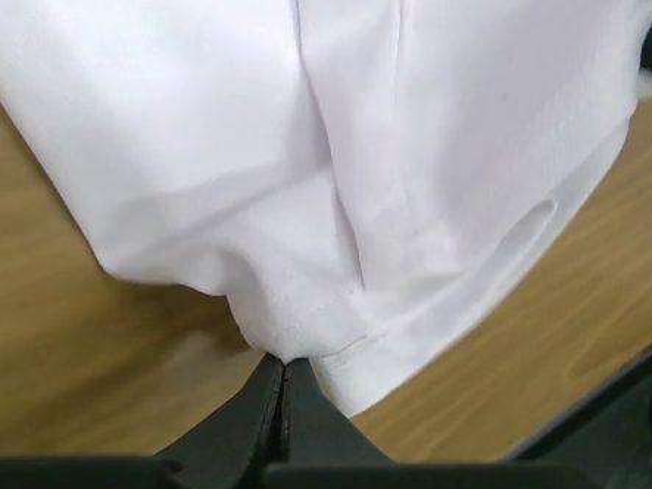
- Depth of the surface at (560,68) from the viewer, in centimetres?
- Its depth is about 16.1 centimetres.
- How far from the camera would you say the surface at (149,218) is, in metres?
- Looks like 0.160 metres.
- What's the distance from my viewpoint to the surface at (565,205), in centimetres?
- Roughly 16.8 centimetres from the viewpoint.
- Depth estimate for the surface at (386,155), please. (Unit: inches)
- 6.8 inches.
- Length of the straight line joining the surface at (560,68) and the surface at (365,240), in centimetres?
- It's about 7.0 centimetres.
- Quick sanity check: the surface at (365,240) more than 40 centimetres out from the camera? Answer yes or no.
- no
